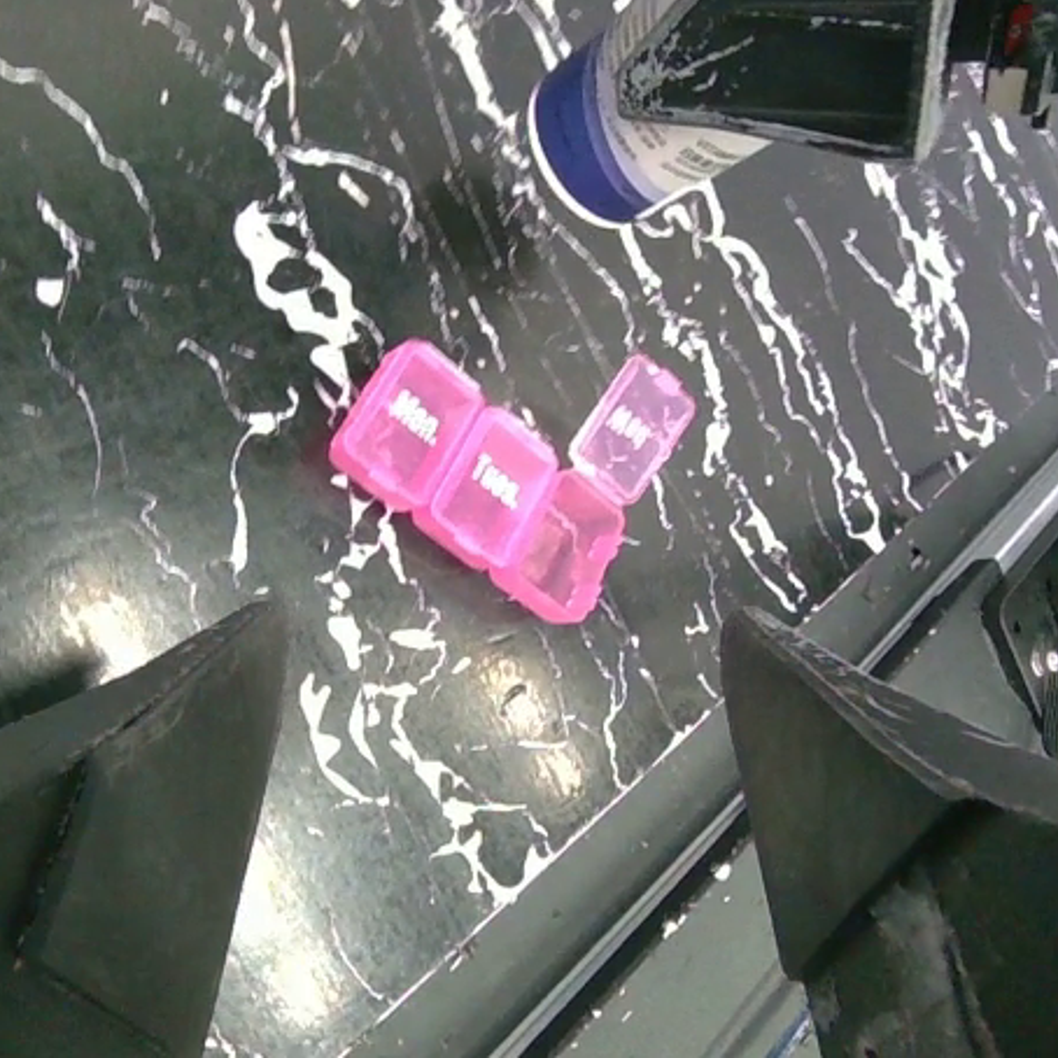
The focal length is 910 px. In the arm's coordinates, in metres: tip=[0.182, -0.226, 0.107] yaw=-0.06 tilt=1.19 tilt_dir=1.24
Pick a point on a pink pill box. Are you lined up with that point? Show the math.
Pink pill box: at (488, 488)
Where the gripper would land, going straight down: (287, 659)
Gap right in the image: about 0.044 m
Gap up in the image: about 0.047 m
Image right, in the arm's axes = (cos(yaw), sin(yaw)) = (cos(-0.06), sin(-0.06)) = (0.998, -0.060)
Image up, in the arm's axes = (-sin(yaw), cos(yaw)) = (0.060, 0.998)
Move = gap right * image right + gap up * image up = 0.044 * (0.998, -0.060) + 0.047 * (0.060, 0.998) = (0.047, 0.044) m
New position = tip + move = (0.182, -0.226) + (0.047, 0.044) = (0.229, -0.182) m
Distance to move = sqrt(0.047^2 + 0.044^2) = 0.064 m
Lined up (within 0.02 m)? 0.064 >= 0.02, so no
